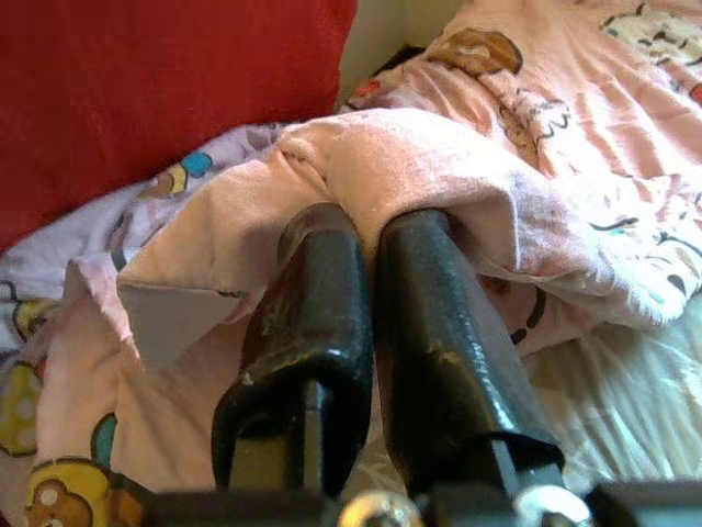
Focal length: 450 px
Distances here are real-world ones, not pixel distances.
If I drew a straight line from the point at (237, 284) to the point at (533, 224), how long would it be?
A string stretched from the point at (237, 284) to the point at (533, 224) would measure 75 mm.
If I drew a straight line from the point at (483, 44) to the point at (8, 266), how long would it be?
A string stretched from the point at (483, 44) to the point at (8, 266) would measure 736 mm.
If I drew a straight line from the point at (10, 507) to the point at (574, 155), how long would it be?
A string stretched from the point at (10, 507) to the point at (574, 155) would measure 642 mm.
